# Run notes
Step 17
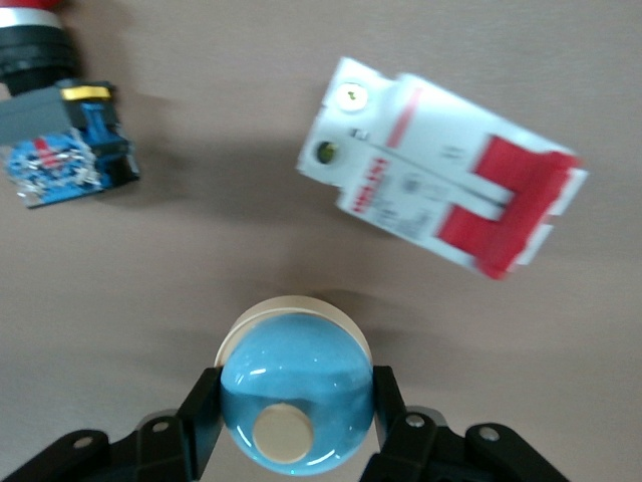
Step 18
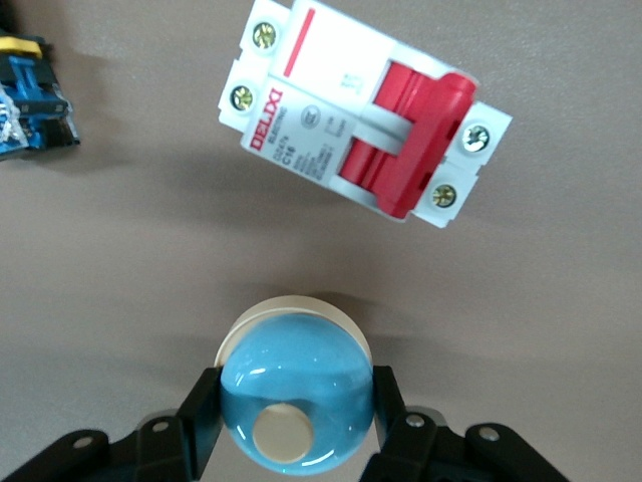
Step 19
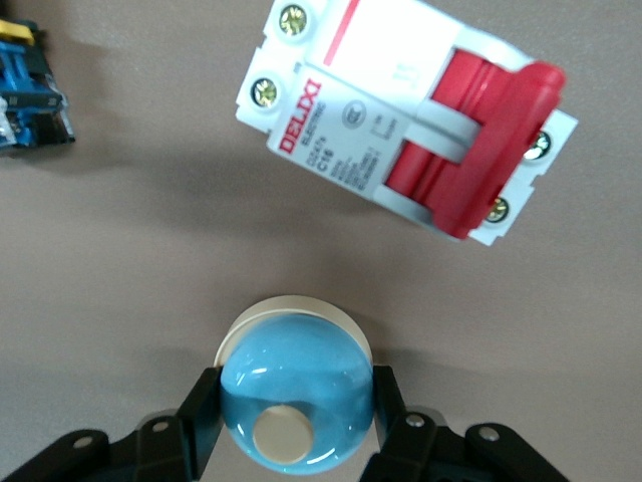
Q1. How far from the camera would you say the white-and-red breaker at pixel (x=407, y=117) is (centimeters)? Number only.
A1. 7.2

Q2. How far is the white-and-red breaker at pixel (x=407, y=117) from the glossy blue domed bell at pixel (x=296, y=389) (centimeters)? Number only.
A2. 9.3

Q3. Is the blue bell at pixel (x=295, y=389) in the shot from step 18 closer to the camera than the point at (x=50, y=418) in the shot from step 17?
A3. yes

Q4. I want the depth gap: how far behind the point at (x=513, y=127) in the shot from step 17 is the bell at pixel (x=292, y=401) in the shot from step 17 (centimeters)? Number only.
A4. 3.8

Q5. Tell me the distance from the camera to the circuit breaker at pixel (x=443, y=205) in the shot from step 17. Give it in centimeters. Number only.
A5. 9.4

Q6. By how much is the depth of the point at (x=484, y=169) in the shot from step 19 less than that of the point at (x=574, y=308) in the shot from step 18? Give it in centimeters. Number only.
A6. 9.1

